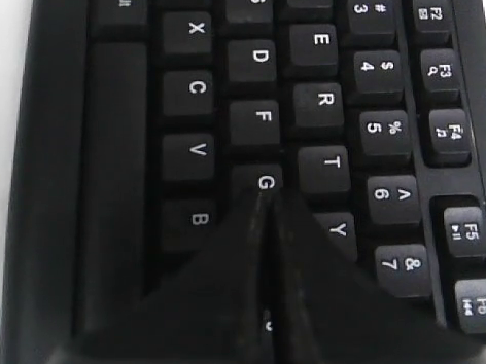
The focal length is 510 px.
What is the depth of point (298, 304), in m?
0.068
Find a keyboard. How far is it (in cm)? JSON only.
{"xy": [236, 37], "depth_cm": 15.4}
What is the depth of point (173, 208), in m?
0.138
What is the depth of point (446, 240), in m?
0.140
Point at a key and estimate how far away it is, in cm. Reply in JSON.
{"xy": [119, 9], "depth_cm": 15.3}
